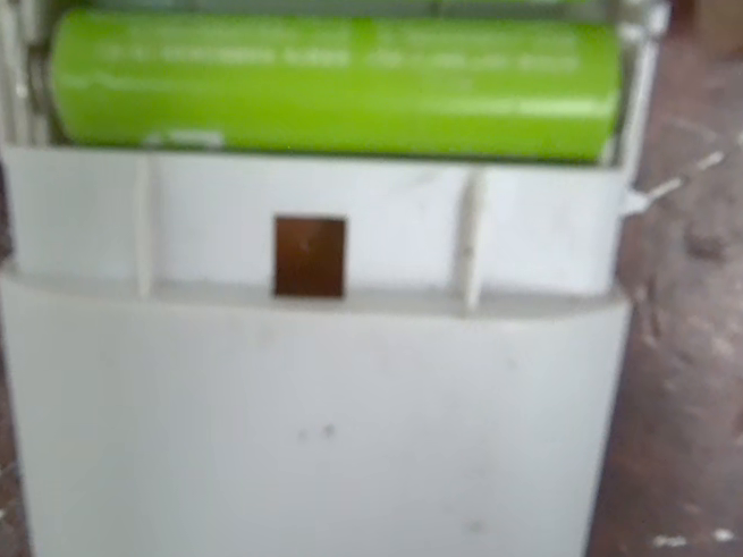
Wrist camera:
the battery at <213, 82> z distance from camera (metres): 0.062
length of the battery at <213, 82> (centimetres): 4.5
